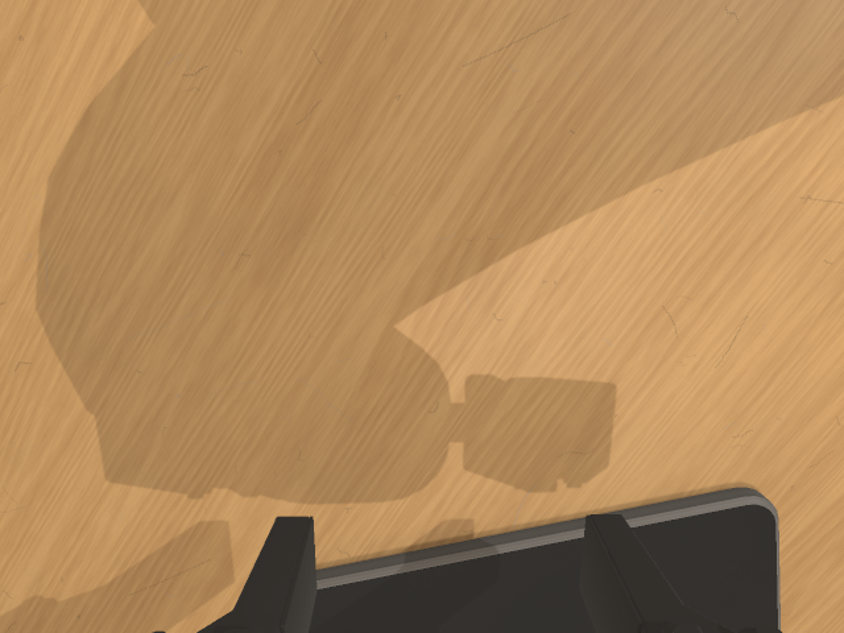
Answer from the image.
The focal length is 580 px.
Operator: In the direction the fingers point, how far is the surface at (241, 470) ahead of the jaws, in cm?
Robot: 3.3 centimeters
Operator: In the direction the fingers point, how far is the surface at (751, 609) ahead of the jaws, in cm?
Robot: 3.0 centimeters
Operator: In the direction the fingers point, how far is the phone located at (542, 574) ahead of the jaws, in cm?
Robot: 2.8 centimeters
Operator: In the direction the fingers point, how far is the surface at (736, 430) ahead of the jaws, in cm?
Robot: 3.8 centimeters
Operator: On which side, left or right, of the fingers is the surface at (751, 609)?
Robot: Right
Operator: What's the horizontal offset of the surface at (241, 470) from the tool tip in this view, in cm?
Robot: Left by 6.0 centimeters
